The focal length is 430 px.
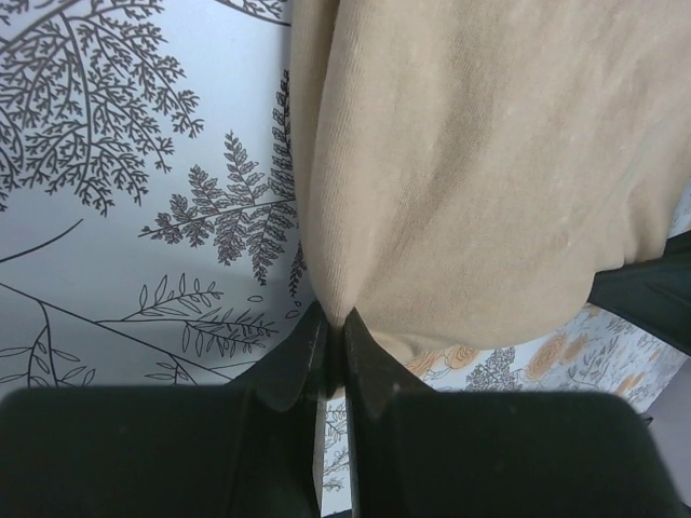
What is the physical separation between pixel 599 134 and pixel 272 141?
5.41 inches

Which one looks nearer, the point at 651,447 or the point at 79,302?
the point at 651,447

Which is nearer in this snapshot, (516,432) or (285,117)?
(516,432)

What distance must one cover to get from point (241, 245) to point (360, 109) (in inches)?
1.96

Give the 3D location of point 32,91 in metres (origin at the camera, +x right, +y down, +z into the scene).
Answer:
(-0.058, -0.033, 0.080)

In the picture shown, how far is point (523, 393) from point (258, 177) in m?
0.094

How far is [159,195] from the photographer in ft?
0.336

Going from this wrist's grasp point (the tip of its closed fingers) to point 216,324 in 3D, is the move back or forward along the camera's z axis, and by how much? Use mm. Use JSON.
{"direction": "back", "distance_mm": 19}

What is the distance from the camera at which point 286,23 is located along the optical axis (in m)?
0.099

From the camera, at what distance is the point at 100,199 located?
3.77 inches

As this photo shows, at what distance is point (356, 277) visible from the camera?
13.2 cm

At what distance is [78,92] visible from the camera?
8.4 cm

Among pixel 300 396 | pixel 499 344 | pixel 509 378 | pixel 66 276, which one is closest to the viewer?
pixel 300 396

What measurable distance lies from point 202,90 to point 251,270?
0.052m

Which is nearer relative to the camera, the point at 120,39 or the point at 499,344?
the point at 120,39

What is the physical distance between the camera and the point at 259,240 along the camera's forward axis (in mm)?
124

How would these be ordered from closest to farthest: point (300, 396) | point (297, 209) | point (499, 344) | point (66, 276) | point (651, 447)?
point (651, 447)
point (300, 396)
point (66, 276)
point (297, 209)
point (499, 344)

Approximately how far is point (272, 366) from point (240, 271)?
43mm

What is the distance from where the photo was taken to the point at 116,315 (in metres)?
0.111

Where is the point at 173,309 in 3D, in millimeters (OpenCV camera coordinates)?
(-46, 13, 120)

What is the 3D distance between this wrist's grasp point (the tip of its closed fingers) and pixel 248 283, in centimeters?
3.5

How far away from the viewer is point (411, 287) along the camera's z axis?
0.154 metres

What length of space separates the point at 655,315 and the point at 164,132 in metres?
0.264

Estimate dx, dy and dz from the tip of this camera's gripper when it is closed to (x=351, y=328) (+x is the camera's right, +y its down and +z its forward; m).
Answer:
(0.005, 0.000, -0.032)

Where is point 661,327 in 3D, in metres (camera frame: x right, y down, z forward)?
(0.182, 0.036, 0.235)

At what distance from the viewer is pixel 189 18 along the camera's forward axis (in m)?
0.088

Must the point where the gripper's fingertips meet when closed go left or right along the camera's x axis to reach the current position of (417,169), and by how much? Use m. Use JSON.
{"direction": "right", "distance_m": 0.026}
